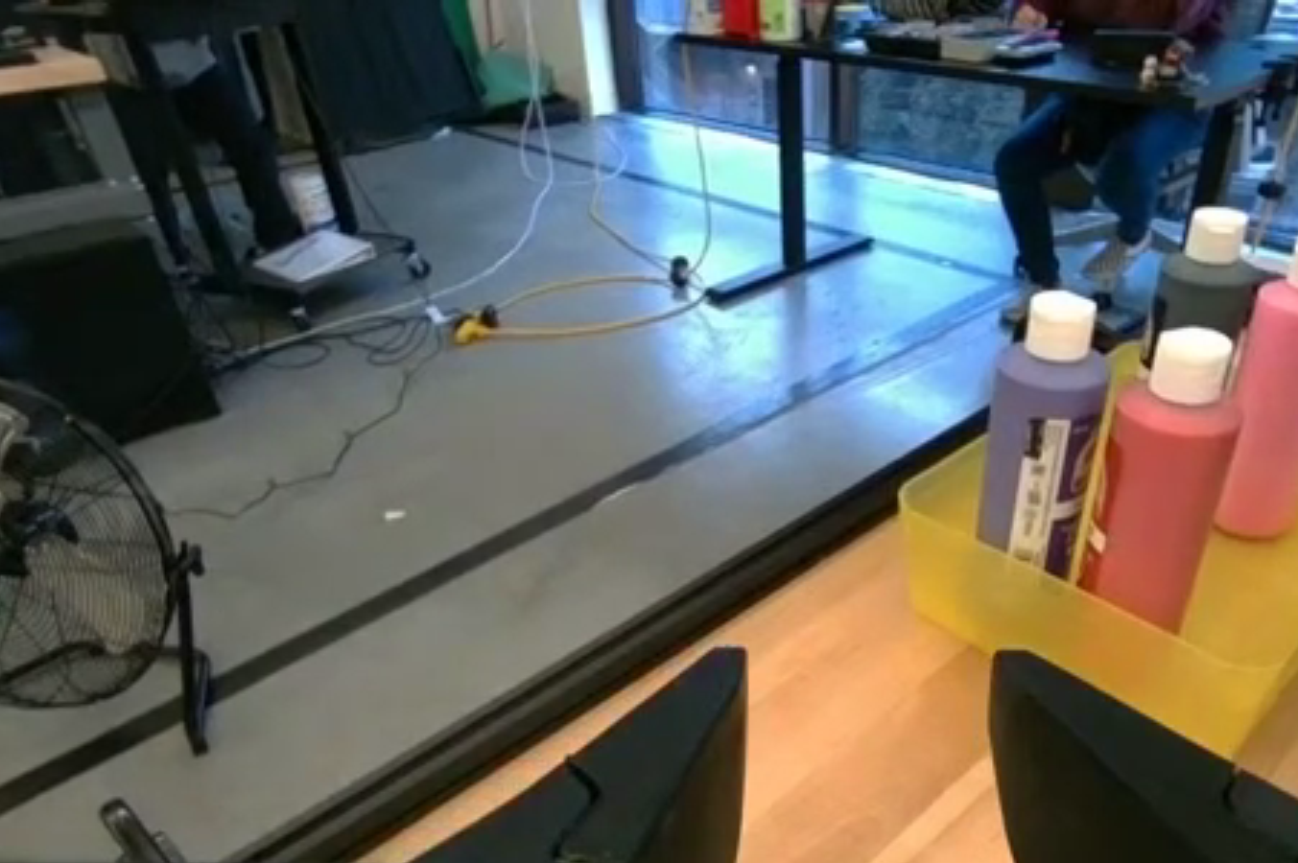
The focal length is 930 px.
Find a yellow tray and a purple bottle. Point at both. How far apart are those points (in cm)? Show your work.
Yellow tray: pixel (1204, 677), depth ≈ 36.5 cm
Purple bottle: pixel (1049, 401), depth ≈ 39.4 cm
Difference in the image plane ≈ 12.4 cm
Depth difference = 39.4 - 36.5 = 2.9 cm
Distance = sqrt(difference in the image plane^2 + depth difference^2) = sqrt(12.4^2 + 2.9^2) = 12.7 cm
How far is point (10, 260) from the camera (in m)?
2.015
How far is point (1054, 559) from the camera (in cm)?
43.5
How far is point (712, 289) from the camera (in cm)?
305.9
